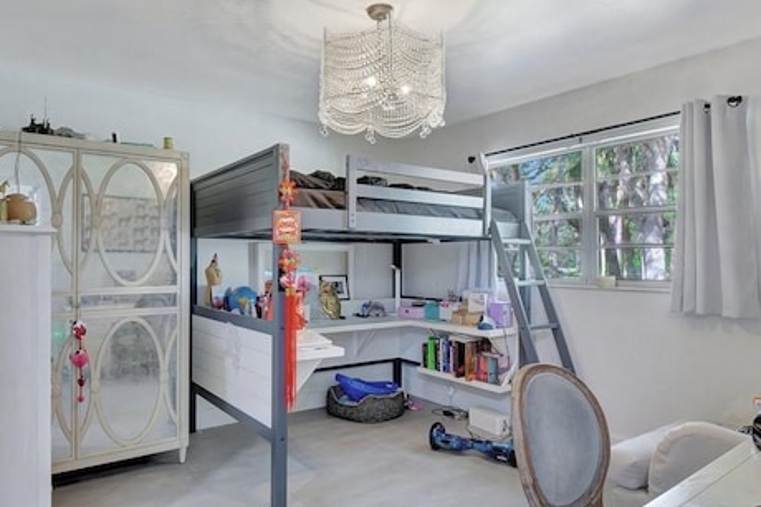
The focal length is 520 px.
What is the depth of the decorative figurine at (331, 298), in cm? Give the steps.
Endpoints: (324, 281), (334, 320)
Physical size ≈ 33.1 cm
Size in the image = √((334 − 324)² + (320 − 281)²) = 40 px
Depth = focal length × physical size / size in the image = 520 × 33.1 / 40 = 430.3 cm
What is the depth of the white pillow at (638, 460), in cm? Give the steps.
Endpoints: (668, 424), (631, 490)
Physical size ≈ 29.5 cm
Size in the image = √((668 − 631)² + (490 − 424)²) = 76 px
Depth = focal length × physical size / size in the image = 520 × 29.5 / 76 = 201.8 cm
